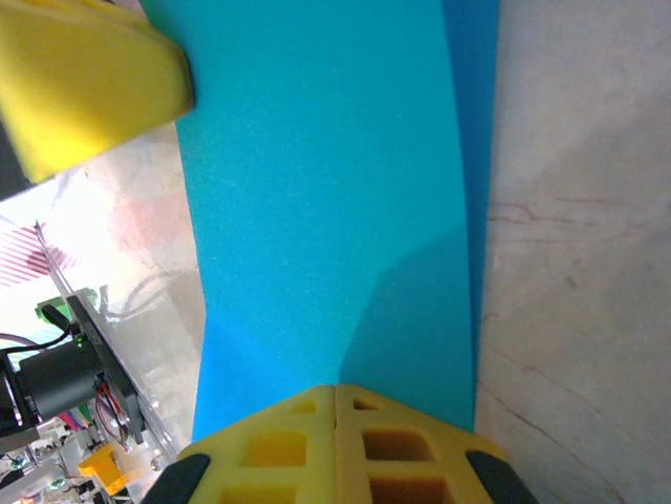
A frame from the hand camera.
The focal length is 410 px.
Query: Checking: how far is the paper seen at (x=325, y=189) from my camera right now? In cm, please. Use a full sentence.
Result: The z-distance from the camera to the paper seen at (x=325, y=189) is 7.4 cm.
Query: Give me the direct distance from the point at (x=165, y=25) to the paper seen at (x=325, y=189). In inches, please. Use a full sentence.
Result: A string stretched from the point at (x=165, y=25) to the paper seen at (x=325, y=189) would measure 2.6 in.
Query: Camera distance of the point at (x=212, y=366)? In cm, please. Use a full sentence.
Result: From the viewpoint of this photo, the point at (x=212, y=366) is 15.1 cm away.
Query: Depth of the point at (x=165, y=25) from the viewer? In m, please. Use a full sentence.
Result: The z-distance from the camera to the point at (x=165, y=25) is 0.101 m.
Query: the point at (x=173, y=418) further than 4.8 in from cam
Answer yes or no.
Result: Yes.
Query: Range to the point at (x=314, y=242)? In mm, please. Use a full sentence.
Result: The point at (x=314, y=242) lies at roughly 82 mm from the camera.
